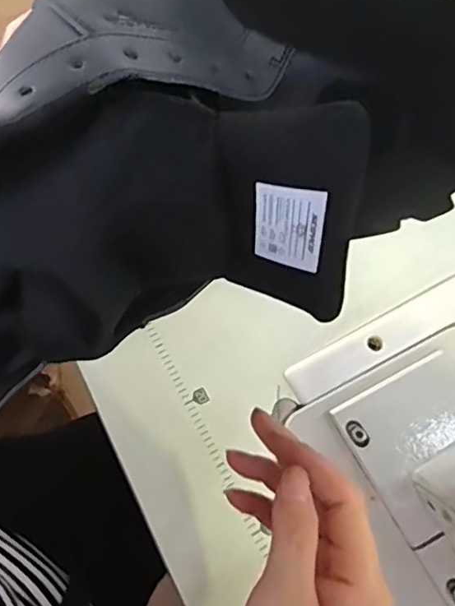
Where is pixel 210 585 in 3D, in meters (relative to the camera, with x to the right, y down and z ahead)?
(-0.013, 0.184, 0.376)

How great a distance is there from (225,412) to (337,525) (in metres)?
0.159

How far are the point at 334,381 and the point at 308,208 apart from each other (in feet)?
0.814

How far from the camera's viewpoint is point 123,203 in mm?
218

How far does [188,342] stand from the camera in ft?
1.435

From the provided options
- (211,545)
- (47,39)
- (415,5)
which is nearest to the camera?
(47,39)

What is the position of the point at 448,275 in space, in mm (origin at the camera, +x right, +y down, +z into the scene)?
(180, -25, 483)

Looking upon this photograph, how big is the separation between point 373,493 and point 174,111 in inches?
12.46

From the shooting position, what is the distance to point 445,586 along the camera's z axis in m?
0.388

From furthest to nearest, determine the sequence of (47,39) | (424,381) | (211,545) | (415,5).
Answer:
(424,381), (211,545), (415,5), (47,39)

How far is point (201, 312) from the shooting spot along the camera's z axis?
1.474 ft

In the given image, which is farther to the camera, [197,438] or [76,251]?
[197,438]

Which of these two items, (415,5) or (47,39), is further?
(415,5)

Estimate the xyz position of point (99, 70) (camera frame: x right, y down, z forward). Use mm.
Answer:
(-48, -87, 197)

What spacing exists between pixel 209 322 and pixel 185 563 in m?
0.173

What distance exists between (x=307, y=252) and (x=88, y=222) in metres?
0.090

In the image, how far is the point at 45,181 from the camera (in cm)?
20.9

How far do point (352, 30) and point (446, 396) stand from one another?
279 millimetres

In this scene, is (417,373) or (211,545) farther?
(417,373)

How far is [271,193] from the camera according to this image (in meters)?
0.221

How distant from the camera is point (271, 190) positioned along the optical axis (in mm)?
220

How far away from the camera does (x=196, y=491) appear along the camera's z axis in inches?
15.80

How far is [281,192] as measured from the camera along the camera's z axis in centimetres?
21.9
